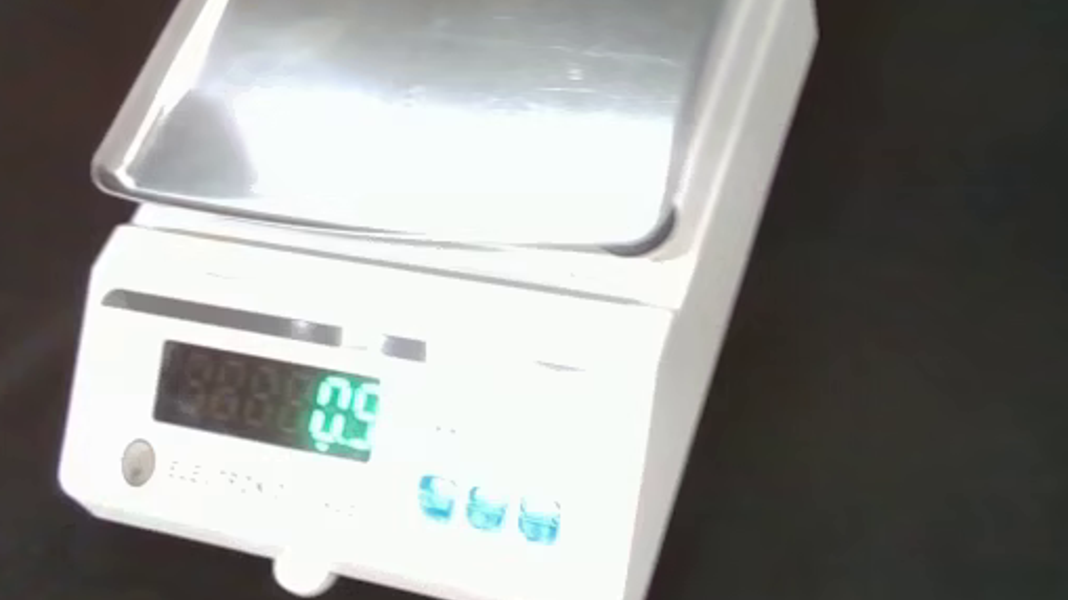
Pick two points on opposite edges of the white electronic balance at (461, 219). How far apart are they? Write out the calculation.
Physical span ≈ 20.0 cm
Endpoints: (120, 115), (730, 302)
Span in pixels = √((730 − 120)² + (302 − 115)²) = 638 px
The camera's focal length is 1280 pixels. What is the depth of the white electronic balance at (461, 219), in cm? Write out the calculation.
Depth = focal length × physical span / span in pixels = 1280 × 20.0 / 638 = 40.1 cm
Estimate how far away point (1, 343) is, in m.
0.471
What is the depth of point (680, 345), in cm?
36.4
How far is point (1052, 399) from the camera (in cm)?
37.8
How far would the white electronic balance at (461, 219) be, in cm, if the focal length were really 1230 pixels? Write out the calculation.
Depth = focal length × physical span / span in pixels = 1230 × 20.0 / 638 = 38.6 cm
